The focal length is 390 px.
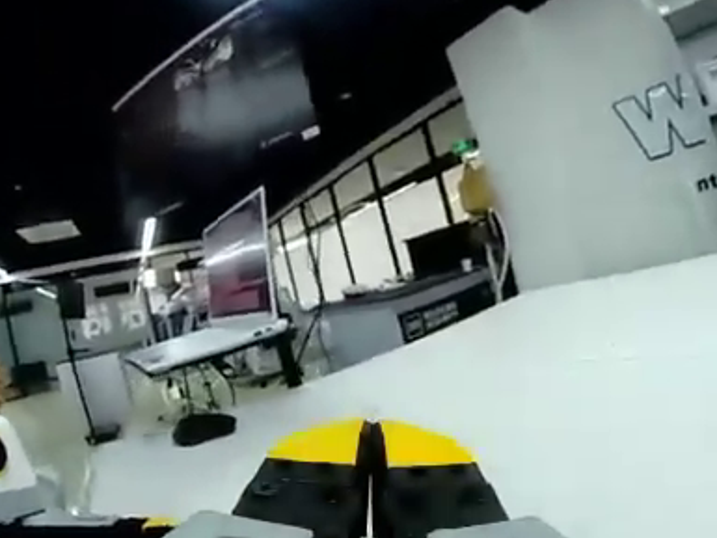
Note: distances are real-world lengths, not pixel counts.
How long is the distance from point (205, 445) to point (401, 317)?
202.8 cm

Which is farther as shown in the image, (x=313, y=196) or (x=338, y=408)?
(x=313, y=196)

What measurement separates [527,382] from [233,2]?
2.735m

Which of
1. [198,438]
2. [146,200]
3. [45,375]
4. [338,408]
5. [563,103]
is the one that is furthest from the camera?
[45,375]

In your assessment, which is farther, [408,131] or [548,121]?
[408,131]

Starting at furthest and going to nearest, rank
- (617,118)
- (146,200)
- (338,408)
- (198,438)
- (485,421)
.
(617,118) → (146,200) → (338,408) → (198,438) → (485,421)

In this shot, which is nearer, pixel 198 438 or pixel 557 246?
pixel 198 438

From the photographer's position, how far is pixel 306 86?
0.638 meters

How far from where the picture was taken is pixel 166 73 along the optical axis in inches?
29.50

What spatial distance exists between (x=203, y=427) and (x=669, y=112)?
3050 mm

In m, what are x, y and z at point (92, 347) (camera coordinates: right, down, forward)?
(-3.650, 1.147, 4.425)

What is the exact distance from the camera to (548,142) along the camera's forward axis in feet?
8.859

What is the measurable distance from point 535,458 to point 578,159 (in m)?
2.907

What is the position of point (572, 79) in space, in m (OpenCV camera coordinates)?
(1.649, -1.425, 2.418)

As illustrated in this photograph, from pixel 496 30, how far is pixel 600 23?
3.137ft

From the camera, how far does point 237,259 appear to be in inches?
30.78

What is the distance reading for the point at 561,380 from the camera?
416 millimetres

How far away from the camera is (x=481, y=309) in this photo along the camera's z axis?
283.4 centimetres

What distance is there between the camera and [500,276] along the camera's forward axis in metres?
2.943

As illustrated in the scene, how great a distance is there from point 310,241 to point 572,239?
4314mm

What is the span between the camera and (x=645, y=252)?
2.279 meters

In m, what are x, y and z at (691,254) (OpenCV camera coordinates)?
(2.305, -0.049, 1.987)

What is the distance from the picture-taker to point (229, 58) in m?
0.683
